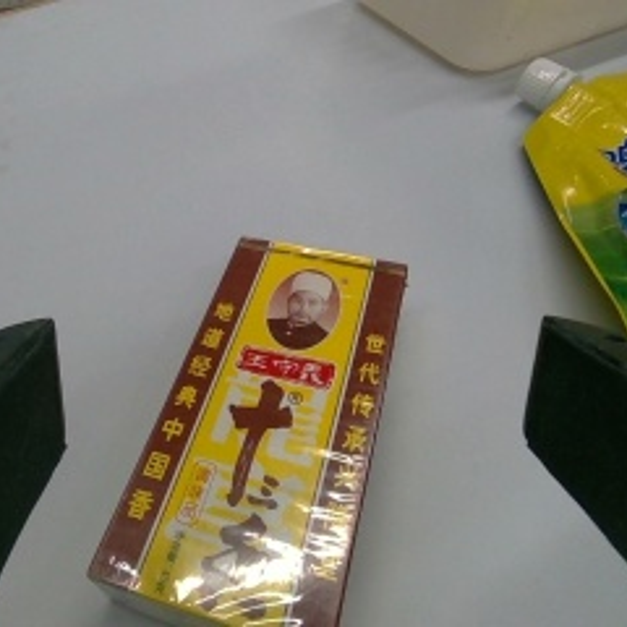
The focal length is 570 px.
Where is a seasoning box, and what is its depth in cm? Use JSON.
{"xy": [231, 534], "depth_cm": 13.6}
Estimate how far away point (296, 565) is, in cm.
13.1
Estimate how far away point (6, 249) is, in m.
0.241
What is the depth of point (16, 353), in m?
0.084
